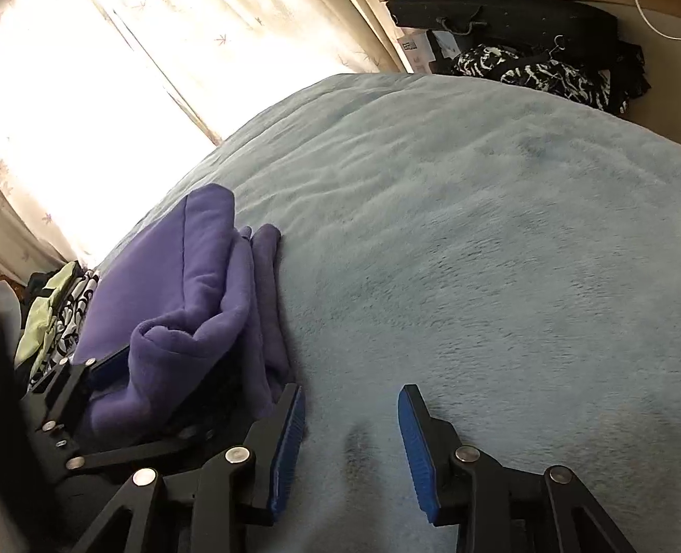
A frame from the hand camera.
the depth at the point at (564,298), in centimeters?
12.0 cm
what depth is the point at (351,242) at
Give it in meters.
0.221 m
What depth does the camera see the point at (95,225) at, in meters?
1.426 m
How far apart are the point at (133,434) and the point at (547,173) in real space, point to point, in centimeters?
29.4 cm
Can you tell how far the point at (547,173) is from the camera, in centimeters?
18.2 cm
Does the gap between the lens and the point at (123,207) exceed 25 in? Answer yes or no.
yes
